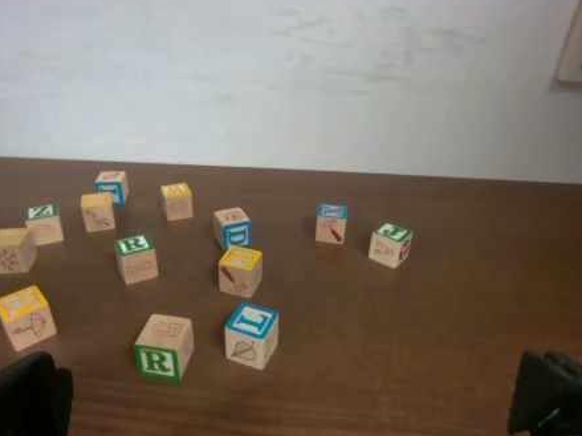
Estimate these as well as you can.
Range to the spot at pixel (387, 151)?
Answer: Depth: 616 mm.
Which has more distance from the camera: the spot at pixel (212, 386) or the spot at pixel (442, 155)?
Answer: Probably the spot at pixel (442, 155).
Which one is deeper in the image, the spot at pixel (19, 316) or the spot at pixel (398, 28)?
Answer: The spot at pixel (398, 28), by depth.
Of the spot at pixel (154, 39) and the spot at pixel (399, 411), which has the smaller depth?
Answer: The closer one is the spot at pixel (399, 411).
